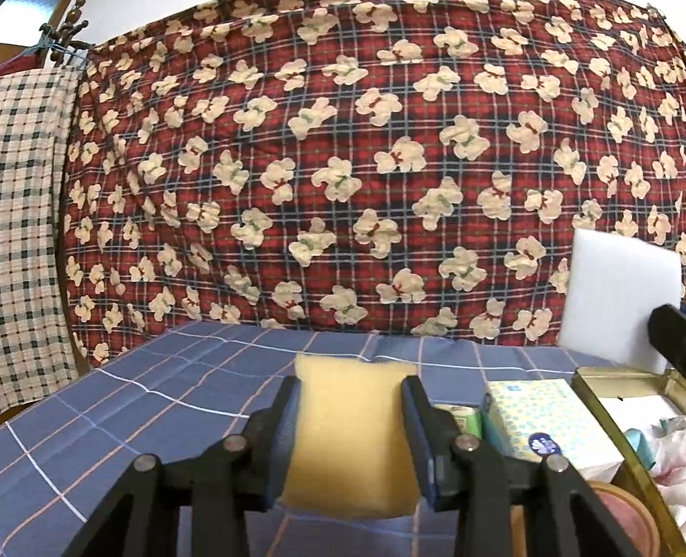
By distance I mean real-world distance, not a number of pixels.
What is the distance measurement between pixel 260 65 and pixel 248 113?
0.378 feet

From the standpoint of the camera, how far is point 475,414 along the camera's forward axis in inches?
9.61

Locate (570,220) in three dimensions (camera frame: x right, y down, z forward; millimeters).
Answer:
(376, -107, 406)

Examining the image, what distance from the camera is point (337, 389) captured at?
0.372 feet

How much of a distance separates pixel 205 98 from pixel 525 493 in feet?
2.18

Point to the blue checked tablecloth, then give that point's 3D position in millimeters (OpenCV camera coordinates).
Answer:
[108, 441], at (-230, 150, 202)

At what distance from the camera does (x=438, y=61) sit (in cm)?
41.0

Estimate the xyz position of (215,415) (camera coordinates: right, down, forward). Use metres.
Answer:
(-0.133, 0.138, 0.275)

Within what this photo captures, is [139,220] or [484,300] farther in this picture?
[139,220]

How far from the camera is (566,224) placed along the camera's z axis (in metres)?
0.41

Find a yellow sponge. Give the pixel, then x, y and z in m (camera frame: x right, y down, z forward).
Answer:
(348,436), at (0.002, 0.056, 0.100)

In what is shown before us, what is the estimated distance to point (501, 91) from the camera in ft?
1.25

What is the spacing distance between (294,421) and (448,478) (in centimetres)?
5.8

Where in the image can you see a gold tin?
[613,380]

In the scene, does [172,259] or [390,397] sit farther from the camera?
[172,259]

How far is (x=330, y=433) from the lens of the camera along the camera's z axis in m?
0.10

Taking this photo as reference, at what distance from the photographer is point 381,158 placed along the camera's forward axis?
17.31 inches

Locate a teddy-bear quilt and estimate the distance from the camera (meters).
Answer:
[386, 164], 0.439 meters

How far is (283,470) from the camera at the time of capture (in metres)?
0.08

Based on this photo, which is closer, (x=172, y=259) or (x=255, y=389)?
(x=255, y=389)

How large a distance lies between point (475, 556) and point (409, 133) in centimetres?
48.0
